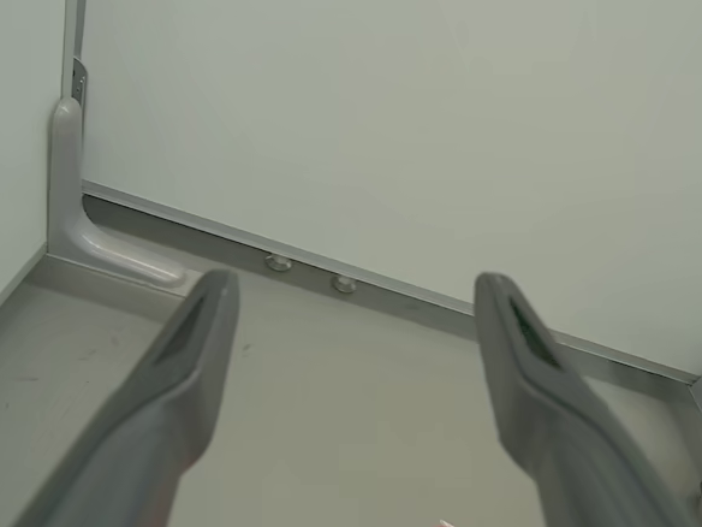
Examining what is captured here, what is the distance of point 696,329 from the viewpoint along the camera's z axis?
824 mm

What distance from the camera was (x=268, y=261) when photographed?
851mm

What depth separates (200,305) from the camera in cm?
9.4

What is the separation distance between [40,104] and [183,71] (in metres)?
0.178

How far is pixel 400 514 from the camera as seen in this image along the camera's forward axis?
0.621 m

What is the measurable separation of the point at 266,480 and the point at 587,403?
0.573 metres

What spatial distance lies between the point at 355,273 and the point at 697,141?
1.439 feet

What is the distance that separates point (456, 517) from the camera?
2.096 ft

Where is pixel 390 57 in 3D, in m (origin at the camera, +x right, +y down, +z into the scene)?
(0.042, -0.222, 0.625)

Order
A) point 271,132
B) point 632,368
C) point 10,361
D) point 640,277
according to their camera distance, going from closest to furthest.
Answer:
point 10,361, point 271,132, point 640,277, point 632,368

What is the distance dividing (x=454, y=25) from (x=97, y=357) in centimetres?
52.3

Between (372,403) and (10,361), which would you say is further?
(372,403)

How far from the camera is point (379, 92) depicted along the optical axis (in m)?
0.647

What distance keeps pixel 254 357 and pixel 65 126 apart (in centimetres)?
33.5

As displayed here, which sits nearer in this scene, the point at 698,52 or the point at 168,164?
the point at 698,52

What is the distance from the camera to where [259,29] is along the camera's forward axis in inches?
24.08

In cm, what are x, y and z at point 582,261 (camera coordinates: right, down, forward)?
(30.3, -0.3, 76.8)

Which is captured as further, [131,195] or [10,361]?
[131,195]

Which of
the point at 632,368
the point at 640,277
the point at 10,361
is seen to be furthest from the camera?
the point at 632,368

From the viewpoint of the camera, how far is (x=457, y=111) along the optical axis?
65.7 cm

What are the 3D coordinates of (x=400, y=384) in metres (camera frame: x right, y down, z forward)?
(0.066, 0.157, 0.766)

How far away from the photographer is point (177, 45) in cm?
62.5

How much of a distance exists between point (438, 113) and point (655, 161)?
263 mm
